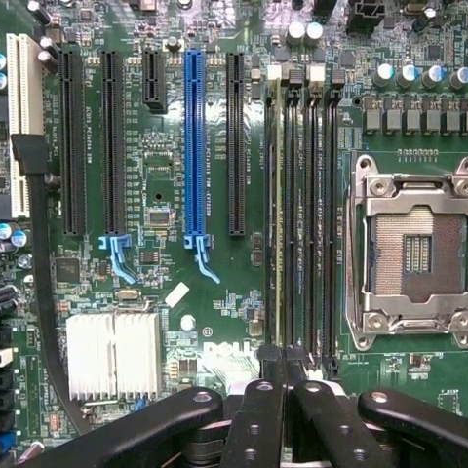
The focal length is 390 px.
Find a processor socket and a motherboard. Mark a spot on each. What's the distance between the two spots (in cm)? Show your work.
Processor socket: at (416, 228), depth ≈ 19.9 cm
Motherboard: at (269, 166), depth ≈ 19.6 cm
Offset across the image ≈ 8.3 cm
Depth offset = 19.9 - 19.6 = 0.3 cm
Straight-line distance = √(offset across the image² + depth offset²) = √(8.3² + 0.3²) = 8.3 cm
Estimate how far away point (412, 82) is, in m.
0.199
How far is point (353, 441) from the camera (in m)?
0.081
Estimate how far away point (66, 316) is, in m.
0.198
